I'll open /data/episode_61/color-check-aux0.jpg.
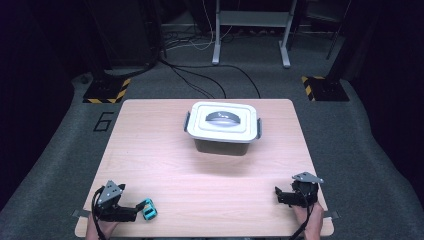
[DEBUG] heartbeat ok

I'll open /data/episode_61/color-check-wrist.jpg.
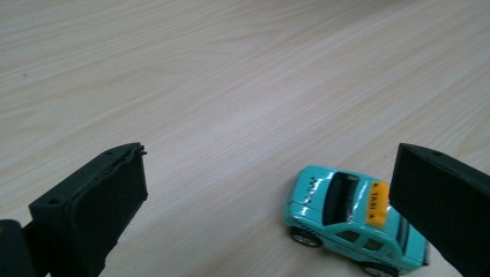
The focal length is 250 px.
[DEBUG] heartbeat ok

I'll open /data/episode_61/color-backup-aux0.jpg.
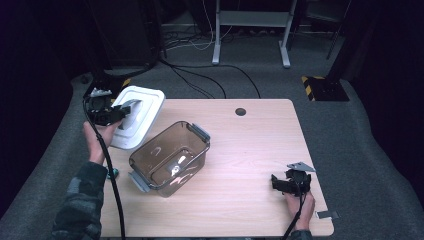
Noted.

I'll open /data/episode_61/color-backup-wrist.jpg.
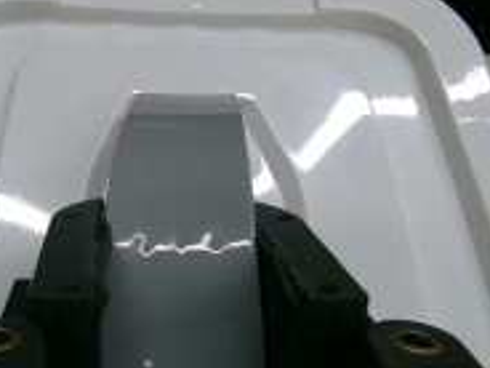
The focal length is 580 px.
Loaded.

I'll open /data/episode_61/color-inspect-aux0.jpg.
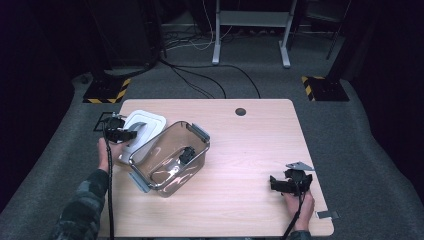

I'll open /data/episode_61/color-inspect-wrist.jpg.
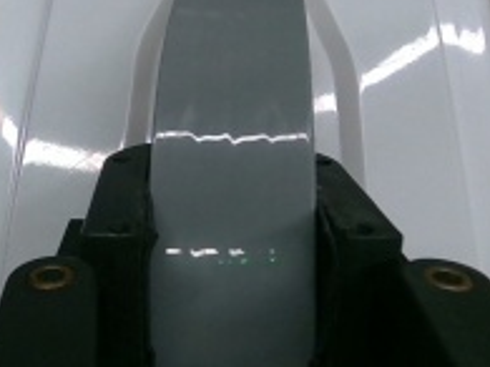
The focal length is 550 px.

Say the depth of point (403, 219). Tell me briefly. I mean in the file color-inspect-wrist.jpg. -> 15.5 cm, roughly.
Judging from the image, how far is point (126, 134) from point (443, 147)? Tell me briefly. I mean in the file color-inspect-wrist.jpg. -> Estimated: 7.1 cm.
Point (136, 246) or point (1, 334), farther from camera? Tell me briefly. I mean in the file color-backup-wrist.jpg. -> It's point (136, 246).
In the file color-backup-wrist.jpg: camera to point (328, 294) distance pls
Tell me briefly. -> Maybe 8.2 cm.
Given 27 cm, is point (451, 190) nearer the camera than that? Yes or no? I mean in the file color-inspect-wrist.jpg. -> Yes
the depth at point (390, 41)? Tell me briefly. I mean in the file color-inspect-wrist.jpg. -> It's roughly 14.2 cm from the lens.
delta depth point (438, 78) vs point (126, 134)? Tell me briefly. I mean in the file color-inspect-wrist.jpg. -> Point (438, 78) is farther by 2.0 cm.
